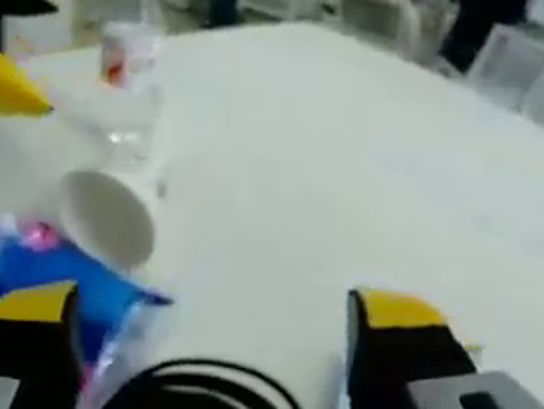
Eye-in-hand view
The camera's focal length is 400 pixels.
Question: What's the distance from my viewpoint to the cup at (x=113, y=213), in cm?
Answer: 23.3 centimeters

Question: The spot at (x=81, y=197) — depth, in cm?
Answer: 23.2 centimeters

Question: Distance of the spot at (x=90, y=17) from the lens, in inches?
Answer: 104.9 inches

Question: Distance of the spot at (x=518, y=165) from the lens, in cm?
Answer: 57.9 centimeters

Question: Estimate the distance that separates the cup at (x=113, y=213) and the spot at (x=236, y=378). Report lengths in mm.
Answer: 126 millimeters

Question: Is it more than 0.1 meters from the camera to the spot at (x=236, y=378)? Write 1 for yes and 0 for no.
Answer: 1

